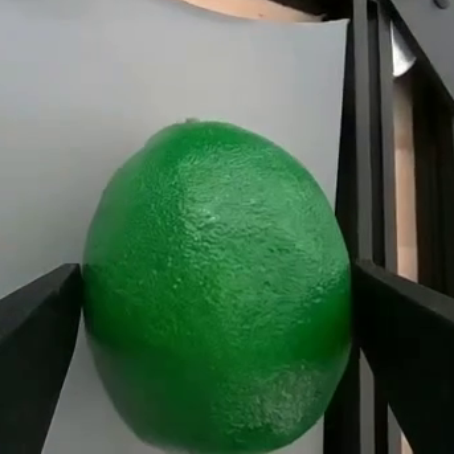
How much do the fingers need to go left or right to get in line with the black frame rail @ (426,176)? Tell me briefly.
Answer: For the black frame rail @ (426,176): 10.7 cm to the right.
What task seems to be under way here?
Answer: The gripper seems to be grasping a green, lime-like fruit.
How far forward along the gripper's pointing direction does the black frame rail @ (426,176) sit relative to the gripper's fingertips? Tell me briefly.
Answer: 10.5 cm.
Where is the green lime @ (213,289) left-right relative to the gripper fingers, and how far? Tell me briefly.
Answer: Something like 0.5 cm to the left.
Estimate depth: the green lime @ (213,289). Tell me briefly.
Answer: Estimated at 8.5 cm.
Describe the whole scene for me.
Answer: A green, lime-like fruit with a shiny, bumpy skin sits between two black gripper fingers. Behind it is a plain pale grey or white surface. Dark rails or frame parts run along the right side, with some light brown showing past them.
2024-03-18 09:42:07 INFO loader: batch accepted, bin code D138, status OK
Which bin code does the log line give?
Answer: D138
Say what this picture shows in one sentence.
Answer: It is a close-up of a green, lime-like fruit between two black gripper fingers, with a pale surface behind it.
